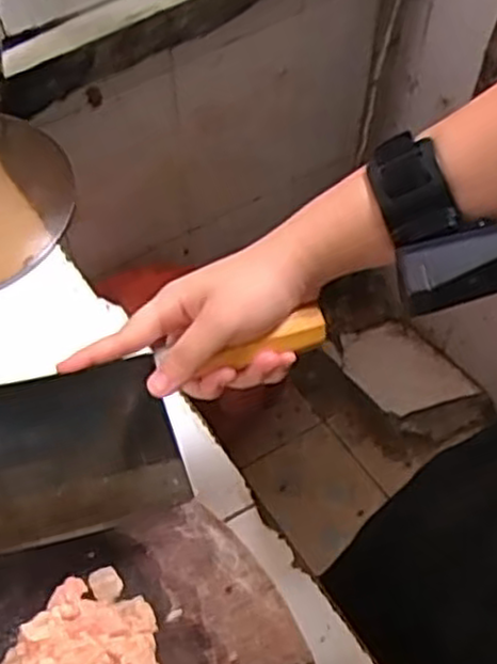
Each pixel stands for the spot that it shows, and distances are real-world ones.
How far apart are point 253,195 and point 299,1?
29.9cm

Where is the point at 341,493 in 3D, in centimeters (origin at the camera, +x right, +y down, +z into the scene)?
(16.7, 29.6, 138.6)

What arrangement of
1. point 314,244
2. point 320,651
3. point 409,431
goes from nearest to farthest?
point 314,244, point 320,651, point 409,431

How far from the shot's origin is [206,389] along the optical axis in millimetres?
449

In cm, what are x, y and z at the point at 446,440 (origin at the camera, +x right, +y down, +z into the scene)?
(35.6, 20.2, 141.7)

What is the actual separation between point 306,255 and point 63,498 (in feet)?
0.661

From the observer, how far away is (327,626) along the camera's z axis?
19.72 inches

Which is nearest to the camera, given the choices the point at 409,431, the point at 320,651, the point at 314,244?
the point at 314,244

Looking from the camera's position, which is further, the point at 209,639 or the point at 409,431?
the point at 409,431

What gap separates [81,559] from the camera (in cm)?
48.7

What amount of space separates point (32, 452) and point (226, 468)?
17.4 cm

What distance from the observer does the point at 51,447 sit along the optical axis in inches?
17.32

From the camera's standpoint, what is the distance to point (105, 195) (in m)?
1.154

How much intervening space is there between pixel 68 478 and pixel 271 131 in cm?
94.6

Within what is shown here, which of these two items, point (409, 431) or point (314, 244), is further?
point (409, 431)

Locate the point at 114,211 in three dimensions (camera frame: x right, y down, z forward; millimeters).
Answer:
(-206, -178, 1179)

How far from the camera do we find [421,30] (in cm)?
116.4

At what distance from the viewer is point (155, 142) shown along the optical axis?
1.160 meters

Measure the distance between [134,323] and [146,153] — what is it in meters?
0.773

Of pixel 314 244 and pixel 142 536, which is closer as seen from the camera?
pixel 314 244

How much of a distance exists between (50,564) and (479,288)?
31.1 cm

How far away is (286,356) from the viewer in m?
0.450

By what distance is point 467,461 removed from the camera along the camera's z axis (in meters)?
0.544
